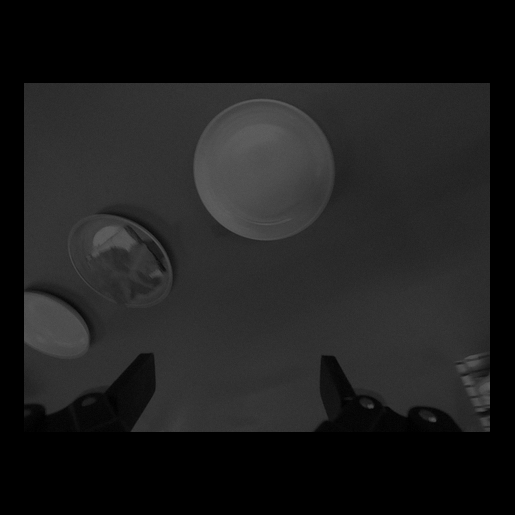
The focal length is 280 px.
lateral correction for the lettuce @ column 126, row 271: 231 mm left
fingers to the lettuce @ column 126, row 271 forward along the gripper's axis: 359 mm
